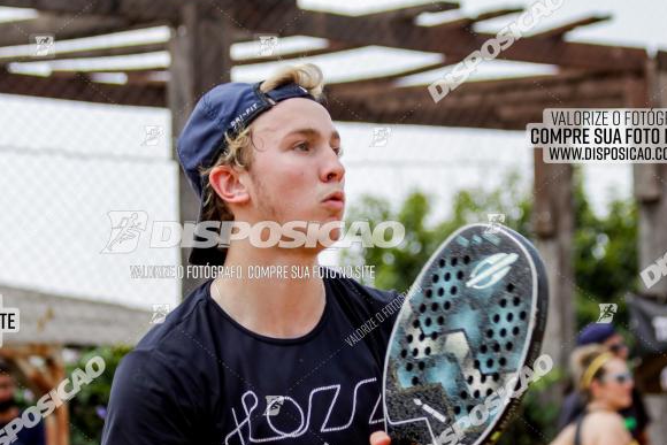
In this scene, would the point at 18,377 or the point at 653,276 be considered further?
the point at 653,276

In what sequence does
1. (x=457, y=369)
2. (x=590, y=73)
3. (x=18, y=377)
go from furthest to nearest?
1. (x=590, y=73)
2. (x=18, y=377)
3. (x=457, y=369)

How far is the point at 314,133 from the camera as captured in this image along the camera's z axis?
2.96 meters

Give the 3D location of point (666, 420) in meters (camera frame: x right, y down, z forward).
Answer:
(2.15, 1.28, 8.67)

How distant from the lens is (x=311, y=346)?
287 cm

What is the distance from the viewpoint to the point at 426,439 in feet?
8.29

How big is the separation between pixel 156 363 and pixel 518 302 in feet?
2.44

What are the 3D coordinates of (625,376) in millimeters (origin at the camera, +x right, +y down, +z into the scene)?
(1491, 790, 6848)

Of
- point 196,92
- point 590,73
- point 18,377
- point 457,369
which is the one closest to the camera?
point 457,369

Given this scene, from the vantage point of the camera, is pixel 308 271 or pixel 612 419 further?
pixel 612 419

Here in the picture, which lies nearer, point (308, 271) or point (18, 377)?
point (308, 271)

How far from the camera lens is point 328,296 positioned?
3020mm

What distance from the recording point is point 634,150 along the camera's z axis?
8289mm

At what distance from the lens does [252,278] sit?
2.89 m

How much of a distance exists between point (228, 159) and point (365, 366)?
568 mm

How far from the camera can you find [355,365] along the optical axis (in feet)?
9.51

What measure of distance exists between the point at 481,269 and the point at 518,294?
14 centimetres

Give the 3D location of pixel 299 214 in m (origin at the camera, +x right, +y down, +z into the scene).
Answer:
(-0.07, -0.02, 2.91)

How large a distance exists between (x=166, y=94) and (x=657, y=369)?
357cm

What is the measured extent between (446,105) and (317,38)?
2663 millimetres

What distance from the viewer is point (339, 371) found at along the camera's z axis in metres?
2.86

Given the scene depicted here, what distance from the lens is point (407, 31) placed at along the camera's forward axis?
7.09 m

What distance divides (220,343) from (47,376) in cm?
414
